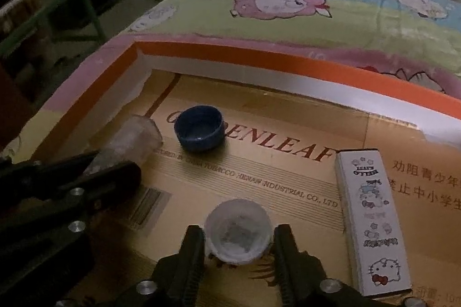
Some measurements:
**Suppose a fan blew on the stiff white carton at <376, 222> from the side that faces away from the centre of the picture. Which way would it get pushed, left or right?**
left

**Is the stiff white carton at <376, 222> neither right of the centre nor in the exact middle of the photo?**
no

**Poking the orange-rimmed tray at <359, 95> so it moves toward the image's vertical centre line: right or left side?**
right

